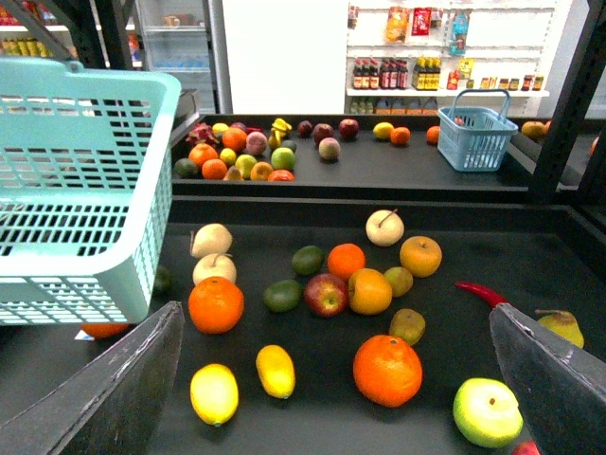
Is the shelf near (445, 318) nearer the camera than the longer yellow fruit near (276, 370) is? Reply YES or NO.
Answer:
NO.
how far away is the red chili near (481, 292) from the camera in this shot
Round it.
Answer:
76 cm.
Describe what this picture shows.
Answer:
Assorted fruits and vegetables are scattered on a dark surface between two gripper fingers, with a large pale basket on the left and shelves of bottles and packets in the background.
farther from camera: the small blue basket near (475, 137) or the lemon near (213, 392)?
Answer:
The small blue basket.
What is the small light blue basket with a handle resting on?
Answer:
The small light blue basket is on the dark raised shelf at the back right.
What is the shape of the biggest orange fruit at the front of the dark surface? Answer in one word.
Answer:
Round
